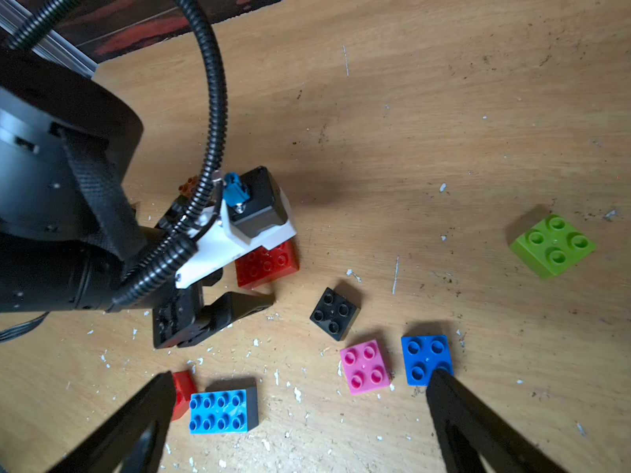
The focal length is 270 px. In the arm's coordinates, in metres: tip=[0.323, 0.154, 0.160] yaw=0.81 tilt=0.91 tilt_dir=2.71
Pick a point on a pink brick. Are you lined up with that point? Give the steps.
Pink brick: at (365, 366)
Spot straight below the gripper: (359, 365)
Error right in the image ≈ 0.004 m
Error up in the image ≈ -0.002 m
Image right, in the arm's axes = (cos(yaw), sin(yaw)) = (cos(0.81), sin(0.81)) = (0.689, 0.724)
Image up, in the arm's axes = (-sin(yaw), cos(yaw)) = (-0.724, 0.689)
Move = error right × image right + error up × image up = 0.004 × (0.689, 0.724) + (-0.002) × (-0.724, 0.689) = (0.004, 0.002) m
New position = tip + move = (0.323, 0.154) + (0.004, 0.002) = (0.327, 0.156) m
Distance to move = √(0.004² + 0.002²) = 0.004 m
Lined up (within 0.02 m)? 0.004 < 0.02, so yes
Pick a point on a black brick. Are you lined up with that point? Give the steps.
Black brick: at (335, 313)
Spot straight below the gripper: (359, 365)
Error right in the image ≈ -0.017 m
Error up in the image ≈ 0.037 m
Image right, in the arm's axes = (cos(yaw), sin(yaw)) = (cos(0.81), sin(0.81)) = (0.689, 0.724)
Image up, in the arm's axes = (-sin(yaw), cos(yaw)) = (-0.724, 0.689)
Move = error right × image right + error up × image up = -0.017 × (0.689, 0.724) + 0.037 × (-0.724, 0.689) = (-0.039, 0.013) m
New position = tip + move = (0.323, 0.154) + (-0.039, 0.013) = (0.284, 0.167) m
Distance to move = √((-0.039)² + 0.013²) = 0.041 m
Lined up (within 0.02 m)? 0.041 ≥ 0.02, so no
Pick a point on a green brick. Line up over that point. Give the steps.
Green brick: at (552, 246)
Spot straight below the gripper: (359, 365)
Error right in the image ≈ 0.139 m
Error up in the image ≈ 0.074 m
Image right, in the arm's axes = (cos(yaw), sin(yaw)) = (cos(0.81), sin(0.81)) = (0.689, 0.724)
Image up, in the arm's axes = (-sin(yaw), cos(yaw)) = (-0.724, 0.689)
Move = error right × image right + error up × image up = 0.139 × (0.689, 0.724) + 0.074 × (-0.724, 0.689) = (0.042, 0.152) m
New position = tip + move = (0.323, 0.154) + (0.042, 0.152) = (0.365, 0.306) m
Distance to move = √(0.042² + 0.152²) = 0.158 m
Lined up before moving (within 0.02 m)? 0.158 ≥ 0.02, so no
